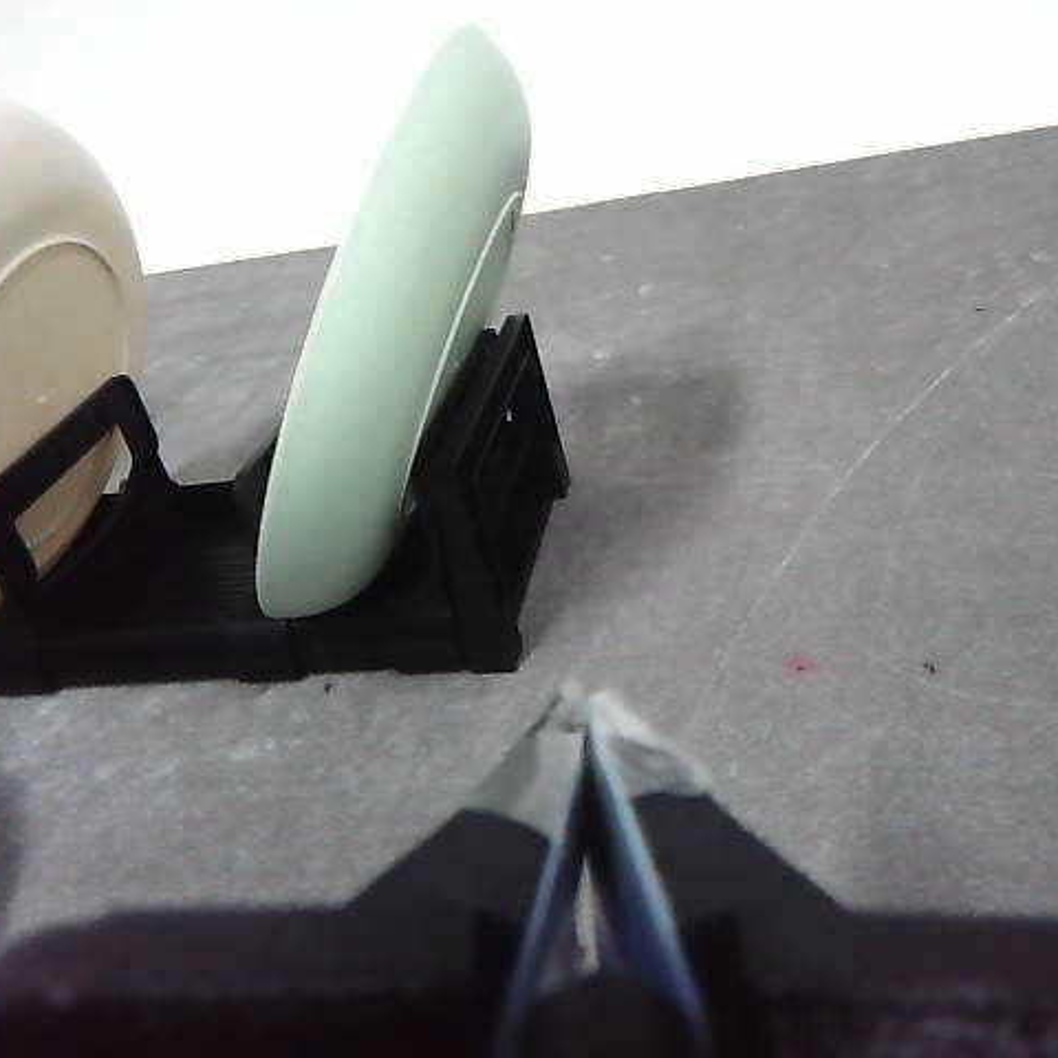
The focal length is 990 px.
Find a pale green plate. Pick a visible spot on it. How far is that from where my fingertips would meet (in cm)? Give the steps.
Where the fingertips would meet: at (587, 717), depth ~ 13.4 cm
Pale green plate: at (417, 274), depth ~ 24.8 cm
Forward = object depth - fingertip depth = 24.8 - 13.4 = 11.4 cm
Right of the fingertips ~ -4.2 cm
Down from the fingertips ~ -8.9 cm
Total distance = sqrt(forward**2 + right**2 + down**2) = sqrt(11.4**2 + (-4.2)**2 + (-8.9)**2) = 15.1 cm
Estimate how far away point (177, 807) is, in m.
0.31
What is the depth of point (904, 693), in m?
0.29
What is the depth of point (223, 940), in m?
0.06
